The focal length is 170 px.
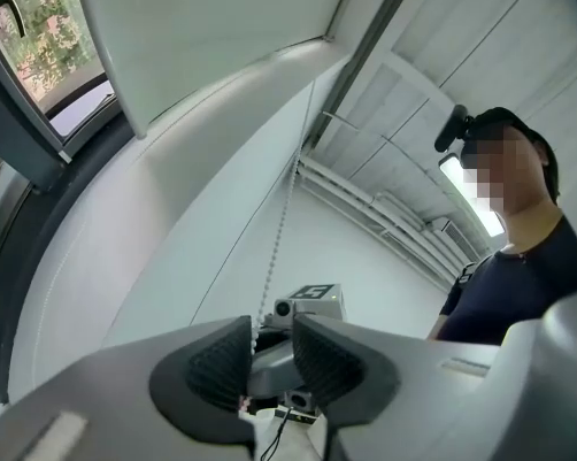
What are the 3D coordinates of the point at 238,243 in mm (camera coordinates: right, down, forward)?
(-336, 85, 1133)

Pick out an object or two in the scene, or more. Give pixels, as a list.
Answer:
- chain (274, 258)

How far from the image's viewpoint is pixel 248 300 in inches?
63.71

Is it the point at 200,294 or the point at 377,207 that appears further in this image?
the point at 377,207

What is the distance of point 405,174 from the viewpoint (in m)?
1.743

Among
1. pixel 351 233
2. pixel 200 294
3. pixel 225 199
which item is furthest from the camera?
pixel 351 233

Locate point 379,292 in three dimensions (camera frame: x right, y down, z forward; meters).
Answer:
(1.236, 0.830, 2.137)

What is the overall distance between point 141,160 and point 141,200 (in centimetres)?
9.6

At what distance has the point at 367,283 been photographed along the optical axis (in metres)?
2.115

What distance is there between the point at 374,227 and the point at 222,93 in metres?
2.373

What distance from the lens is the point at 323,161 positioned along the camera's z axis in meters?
2.156

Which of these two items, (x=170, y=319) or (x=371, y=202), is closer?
(x=170, y=319)

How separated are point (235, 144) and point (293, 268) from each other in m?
1.667

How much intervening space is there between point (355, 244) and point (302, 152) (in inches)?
52.53

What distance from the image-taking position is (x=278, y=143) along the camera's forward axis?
622 mm

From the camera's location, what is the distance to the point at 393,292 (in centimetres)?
220.6

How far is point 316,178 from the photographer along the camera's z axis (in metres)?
1.946

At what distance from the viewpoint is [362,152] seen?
179.8 cm
